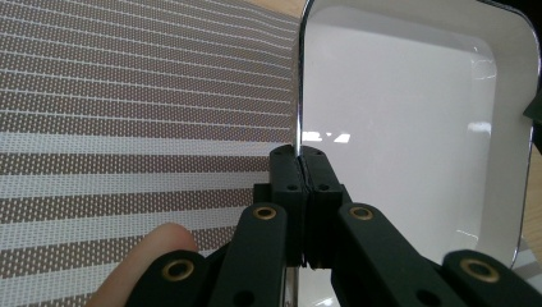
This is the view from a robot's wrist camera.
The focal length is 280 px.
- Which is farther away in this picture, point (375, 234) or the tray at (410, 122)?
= tray at (410, 122)
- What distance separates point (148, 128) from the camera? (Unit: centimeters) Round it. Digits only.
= 17
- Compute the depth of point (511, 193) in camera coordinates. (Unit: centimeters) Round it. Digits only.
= 16
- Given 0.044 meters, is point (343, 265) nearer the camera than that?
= no
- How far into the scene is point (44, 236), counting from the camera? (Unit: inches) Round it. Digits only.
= 5
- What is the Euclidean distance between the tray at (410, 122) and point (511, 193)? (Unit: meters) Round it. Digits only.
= 0.07
